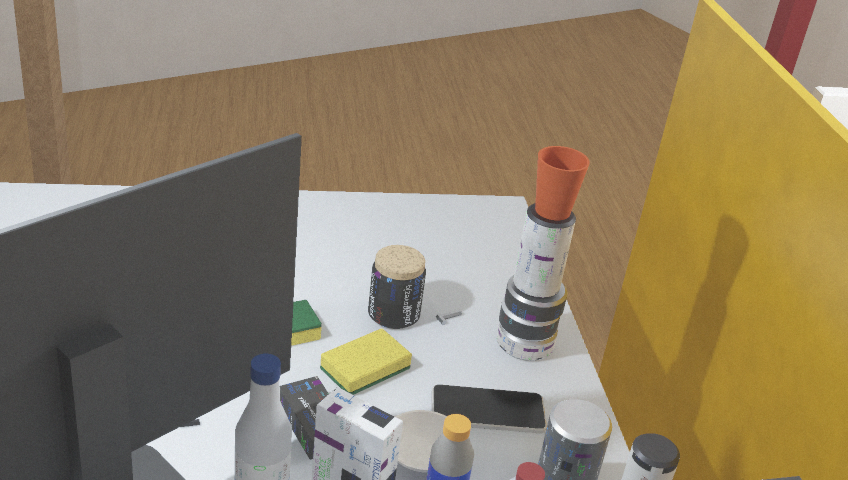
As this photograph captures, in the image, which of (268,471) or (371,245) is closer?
(268,471)

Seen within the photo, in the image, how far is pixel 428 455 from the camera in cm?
125.0

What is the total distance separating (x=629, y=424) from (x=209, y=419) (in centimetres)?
95.4

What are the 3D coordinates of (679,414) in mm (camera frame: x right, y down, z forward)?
(436, 298, 1715)

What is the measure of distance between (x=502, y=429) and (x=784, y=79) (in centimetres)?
62.4

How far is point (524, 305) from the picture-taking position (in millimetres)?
1379

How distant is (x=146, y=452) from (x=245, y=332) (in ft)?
0.694

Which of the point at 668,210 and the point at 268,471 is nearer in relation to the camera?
the point at 268,471

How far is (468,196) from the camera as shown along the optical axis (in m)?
1.804

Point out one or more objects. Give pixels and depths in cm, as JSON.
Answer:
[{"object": "can", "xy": [543, 254], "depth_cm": 133.9}, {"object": "sponge", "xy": [365, 361], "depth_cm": 135.2}]

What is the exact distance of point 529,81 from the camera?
14.129ft

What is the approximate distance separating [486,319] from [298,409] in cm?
36.8

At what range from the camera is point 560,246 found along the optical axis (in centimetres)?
133.5

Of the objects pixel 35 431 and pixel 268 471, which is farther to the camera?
pixel 268 471

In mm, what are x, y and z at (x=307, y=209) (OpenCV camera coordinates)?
(-198, -52, 1707)

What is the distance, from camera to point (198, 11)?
12.707 ft

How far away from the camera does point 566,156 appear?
1330 millimetres

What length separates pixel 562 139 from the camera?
387.6 centimetres
